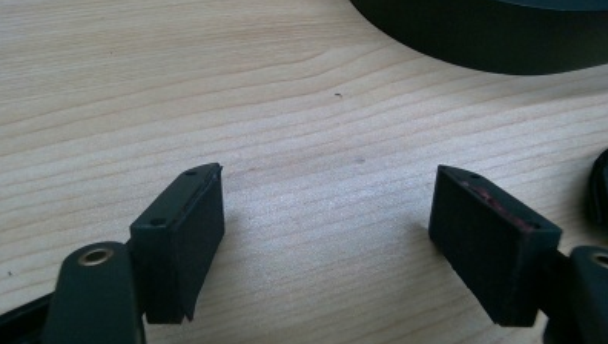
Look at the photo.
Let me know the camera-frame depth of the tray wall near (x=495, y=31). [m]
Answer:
0.125m
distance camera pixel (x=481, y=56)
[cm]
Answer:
13.6cm
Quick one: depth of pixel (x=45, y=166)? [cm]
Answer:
11.3cm
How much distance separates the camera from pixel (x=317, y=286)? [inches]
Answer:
3.8in
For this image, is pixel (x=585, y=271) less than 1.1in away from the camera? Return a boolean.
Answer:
false
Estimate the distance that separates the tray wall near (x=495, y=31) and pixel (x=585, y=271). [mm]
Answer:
100mm
